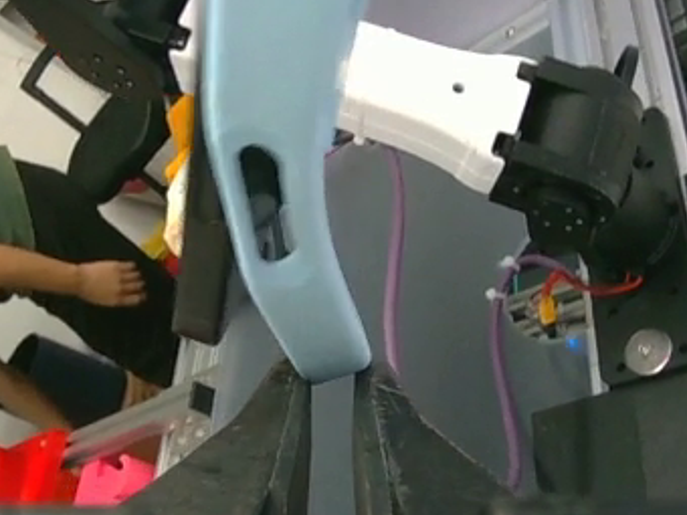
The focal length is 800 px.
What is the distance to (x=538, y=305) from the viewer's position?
0.538 metres

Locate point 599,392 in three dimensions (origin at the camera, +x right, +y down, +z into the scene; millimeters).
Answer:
(159, 84, 491)

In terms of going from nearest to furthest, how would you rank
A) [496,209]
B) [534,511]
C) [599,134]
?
1. [534,511]
2. [599,134]
3. [496,209]

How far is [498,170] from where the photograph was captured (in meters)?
0.428

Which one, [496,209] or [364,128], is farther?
[496,209]

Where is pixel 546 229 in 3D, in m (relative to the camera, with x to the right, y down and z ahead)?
(0.117, -0.016, 0.457)

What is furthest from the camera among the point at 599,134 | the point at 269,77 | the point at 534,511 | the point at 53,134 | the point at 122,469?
the point at 53,134

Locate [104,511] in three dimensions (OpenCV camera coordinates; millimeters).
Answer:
(-10, 11, 34)

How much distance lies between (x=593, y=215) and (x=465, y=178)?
73 mm

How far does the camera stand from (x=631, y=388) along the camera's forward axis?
18.66 inches

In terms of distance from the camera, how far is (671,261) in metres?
0.487

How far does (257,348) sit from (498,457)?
325mm

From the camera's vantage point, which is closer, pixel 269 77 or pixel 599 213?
pixel 269 77

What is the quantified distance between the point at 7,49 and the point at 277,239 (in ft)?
9.807

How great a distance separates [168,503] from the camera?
0.077 m

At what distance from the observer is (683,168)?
20.54 inches

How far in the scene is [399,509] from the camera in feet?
0.248

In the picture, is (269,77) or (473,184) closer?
(269,77)

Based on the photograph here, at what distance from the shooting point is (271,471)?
88mm

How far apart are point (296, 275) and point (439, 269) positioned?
1.794 feet

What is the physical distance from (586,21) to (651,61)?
90 millimetres

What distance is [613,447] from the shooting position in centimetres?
46.5

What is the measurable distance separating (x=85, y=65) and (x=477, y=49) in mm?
417
